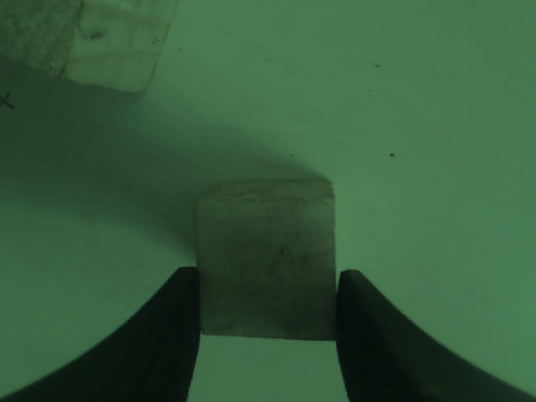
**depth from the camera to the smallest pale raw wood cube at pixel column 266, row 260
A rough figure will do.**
4 inches

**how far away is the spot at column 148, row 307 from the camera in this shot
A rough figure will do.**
4 inches

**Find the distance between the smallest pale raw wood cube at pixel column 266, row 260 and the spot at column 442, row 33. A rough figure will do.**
4 inches

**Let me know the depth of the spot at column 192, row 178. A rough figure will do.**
6 inches

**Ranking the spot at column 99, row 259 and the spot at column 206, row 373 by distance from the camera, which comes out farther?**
the spot at column 99, row 259

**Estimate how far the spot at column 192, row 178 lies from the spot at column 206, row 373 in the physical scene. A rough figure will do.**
4 inches

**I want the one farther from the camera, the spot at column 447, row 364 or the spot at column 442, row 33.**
the spot at column 442, row 33

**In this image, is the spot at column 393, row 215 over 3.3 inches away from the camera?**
yes

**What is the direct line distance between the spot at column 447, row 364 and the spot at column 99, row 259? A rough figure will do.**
5 inches

